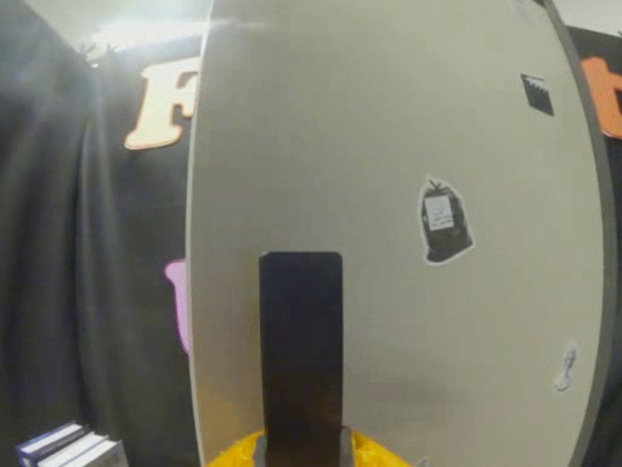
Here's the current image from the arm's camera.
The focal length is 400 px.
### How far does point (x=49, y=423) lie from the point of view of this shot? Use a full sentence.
Point (x=49, y=423) has a depth from the camera of 61.0 cm.

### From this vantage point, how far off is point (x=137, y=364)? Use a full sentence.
Point (x=137, y=364) has a depth from the camera of 83.6 cm.

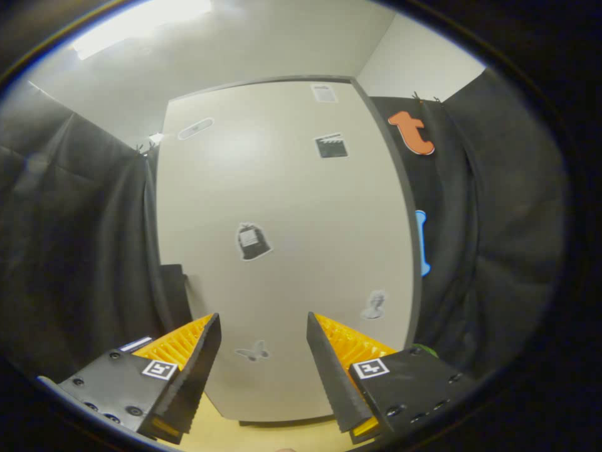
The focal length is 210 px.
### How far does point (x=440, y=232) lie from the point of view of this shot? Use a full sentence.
Point (x=440, y=232) has a depth from the camera of 74.9 cm.

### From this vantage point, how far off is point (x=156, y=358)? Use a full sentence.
Point (x=156, y=358) has a depth from the camera of 6.1 cm.

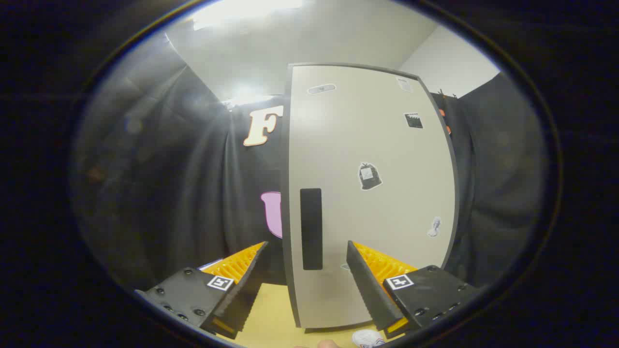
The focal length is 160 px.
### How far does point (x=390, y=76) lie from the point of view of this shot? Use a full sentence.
Point (x=390, y=76) has a depth from the camera of 29.5 cm.

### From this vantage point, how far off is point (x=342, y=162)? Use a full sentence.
Point (x=342, y=162) has a depth from the camera of 26.4 cm.

